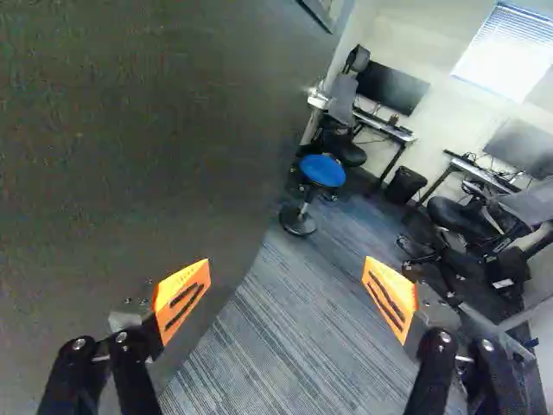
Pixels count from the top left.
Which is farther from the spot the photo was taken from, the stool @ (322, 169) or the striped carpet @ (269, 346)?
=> the stool
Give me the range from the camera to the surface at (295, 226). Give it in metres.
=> 1.591m
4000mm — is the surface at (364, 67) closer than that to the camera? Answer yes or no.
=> yes
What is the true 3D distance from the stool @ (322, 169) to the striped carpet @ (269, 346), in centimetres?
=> 104.2cm
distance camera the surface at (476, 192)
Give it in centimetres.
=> 164.0cm
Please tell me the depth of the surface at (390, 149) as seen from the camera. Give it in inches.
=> 108.3in
